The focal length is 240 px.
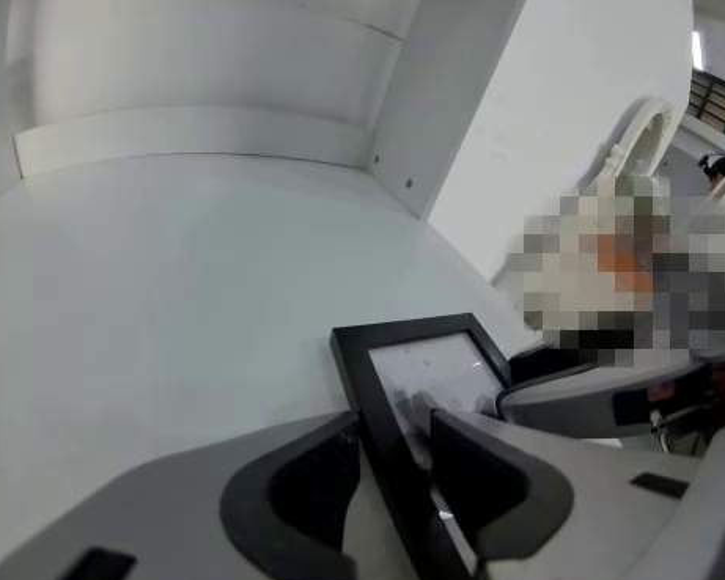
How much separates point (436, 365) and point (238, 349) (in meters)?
0.114

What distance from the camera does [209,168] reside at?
0.974 feet

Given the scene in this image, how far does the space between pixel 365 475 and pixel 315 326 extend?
8.9 cm

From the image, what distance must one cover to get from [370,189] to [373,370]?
0.332 metres

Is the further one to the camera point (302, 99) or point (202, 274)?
point (302, 99)

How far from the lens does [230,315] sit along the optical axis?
0.451 ft

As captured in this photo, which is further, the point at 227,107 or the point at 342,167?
the point at 342,167

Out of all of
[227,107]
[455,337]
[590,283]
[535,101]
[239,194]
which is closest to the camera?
[455,337]

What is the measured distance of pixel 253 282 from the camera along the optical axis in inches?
6.39

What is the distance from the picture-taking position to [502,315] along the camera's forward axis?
21.1cm

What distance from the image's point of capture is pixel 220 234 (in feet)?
0.630

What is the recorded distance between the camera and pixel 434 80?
0.274 meters

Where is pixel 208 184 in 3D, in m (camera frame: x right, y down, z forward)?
(-0.191, -0.129, 0.258)

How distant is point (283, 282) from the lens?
6.67 inches

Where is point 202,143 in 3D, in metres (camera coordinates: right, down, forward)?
(-0.273, -0.244, 0.331)

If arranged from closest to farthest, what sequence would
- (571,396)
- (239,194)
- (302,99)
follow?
(571,396)
(239,194)
(302,99)

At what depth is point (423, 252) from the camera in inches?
10.30

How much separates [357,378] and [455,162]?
11.78 inches

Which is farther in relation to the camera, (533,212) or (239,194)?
(533,212)

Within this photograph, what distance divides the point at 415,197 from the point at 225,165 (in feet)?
0.956

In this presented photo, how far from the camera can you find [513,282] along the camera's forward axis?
1.006 m

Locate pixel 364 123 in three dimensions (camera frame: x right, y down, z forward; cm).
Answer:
(-0.4, -33.5, 42.5)

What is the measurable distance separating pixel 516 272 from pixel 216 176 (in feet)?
3.932
